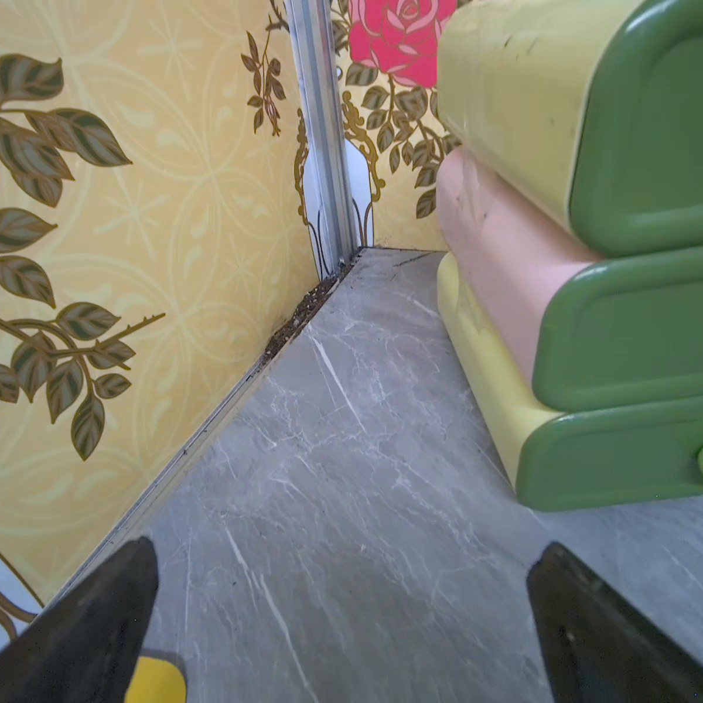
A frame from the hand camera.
[INFO] Image vertical correction to aim the gripper at the dark green drawer at x=651, y=326: up
[INFO] the dark green drawer at x=651, y=326 lateral offset from jaws (centimeters; positive means right): 12.6
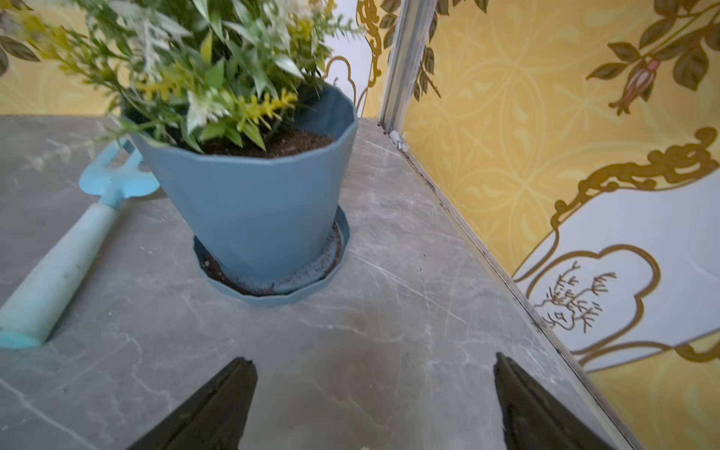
[INFO] Image vertical correction to aim the gripper at the blue garden fork: up
[INFO] the plant pot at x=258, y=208 lateral offset from jaws (centimeters; use signs: + is right): -6.6
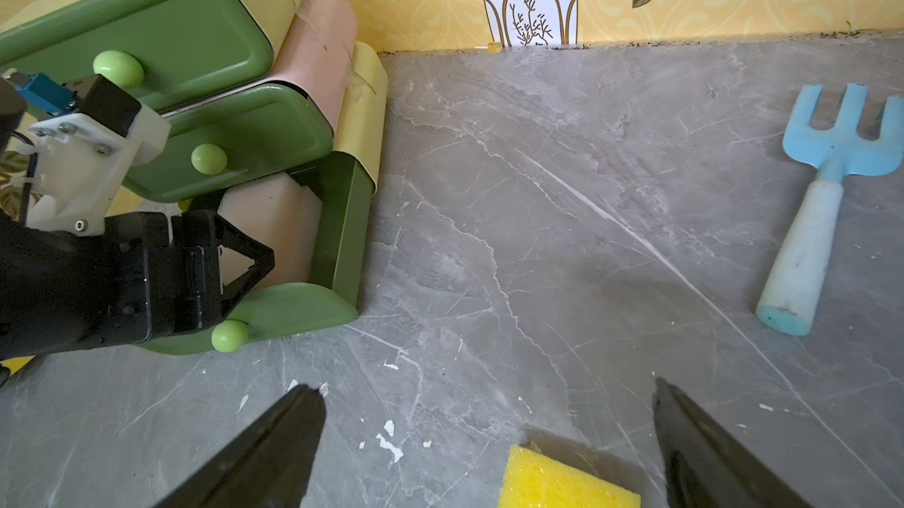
[INFO] Image vertical correction to aim the gripper at the yellow sponge: down
[INFO] the yellow sponge lateral offset from jaws (centimeters; positive means right): 3.6
